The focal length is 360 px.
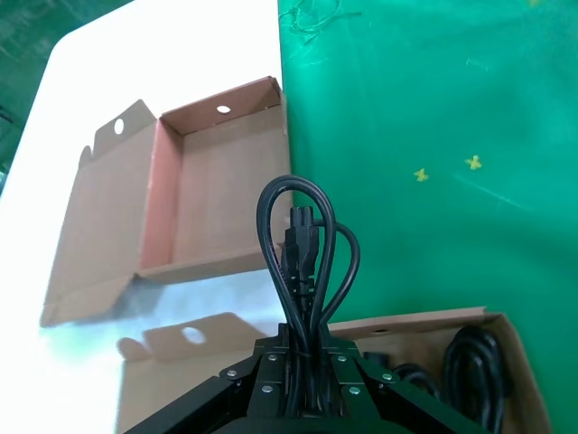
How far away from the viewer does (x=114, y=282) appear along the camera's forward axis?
1.319ft

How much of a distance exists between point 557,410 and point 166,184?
448 millimetres

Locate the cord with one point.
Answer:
[304, 244]

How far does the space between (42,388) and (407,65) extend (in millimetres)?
603

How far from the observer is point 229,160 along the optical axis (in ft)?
1.536

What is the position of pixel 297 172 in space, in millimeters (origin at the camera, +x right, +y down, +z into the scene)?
(14, -53, 440)

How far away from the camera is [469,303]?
0.314m

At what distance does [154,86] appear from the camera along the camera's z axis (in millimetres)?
583

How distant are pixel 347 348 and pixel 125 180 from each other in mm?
415

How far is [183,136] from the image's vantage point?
1.688ft

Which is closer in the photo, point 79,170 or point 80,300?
point 80,300

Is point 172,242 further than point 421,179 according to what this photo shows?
Yes

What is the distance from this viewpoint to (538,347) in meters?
0.282

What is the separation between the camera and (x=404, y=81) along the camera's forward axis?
435mm

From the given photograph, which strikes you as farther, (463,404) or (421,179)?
(421,179)

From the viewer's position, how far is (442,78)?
16.37 inches

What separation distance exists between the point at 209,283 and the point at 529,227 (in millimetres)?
332

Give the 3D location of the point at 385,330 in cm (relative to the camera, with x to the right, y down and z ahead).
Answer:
(8.7, 10.1, 31.0)
